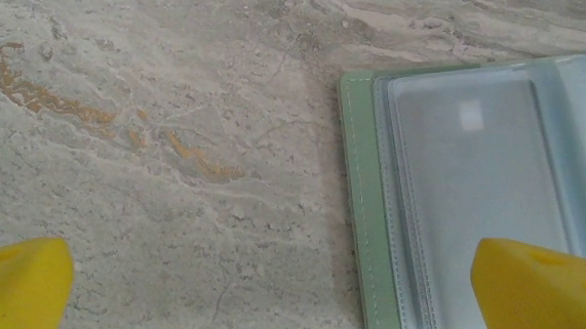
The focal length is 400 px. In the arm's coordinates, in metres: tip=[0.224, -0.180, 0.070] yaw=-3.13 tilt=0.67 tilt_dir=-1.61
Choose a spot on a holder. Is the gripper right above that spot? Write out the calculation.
Holder: pixel (476, 192)
Going straight down, the gripper lands at: (265, 239)
Error right in the picture ≈ 0.074 m
Error up in the picture ≈ 0.017 m
Picture right, in the arm's axes = (cos(yaw), sin(yaw)) = (cos(-3.13), sin(-3.13)) = (-1.000, -0.012)
Picture up, in the arm's axes = (-sin(yaw), cos(yaw)) = (0.012, -1.000)
Move = error right × picture right + error up × picture up = 0.074 × (-1.000, -0.012) + 0.017 × (0.012, -1.000) = (-0.074, -0.018) m
Target = tip + move = (0.224, -0.180) + (-0.074, -0.018) = (0.150, -0.198) m
Distance to move = √((-0.074)² + (-0.018)²) = 0.076 m
Lined up (within 0.02 m)? 0.076 ≥ 0.02, so no
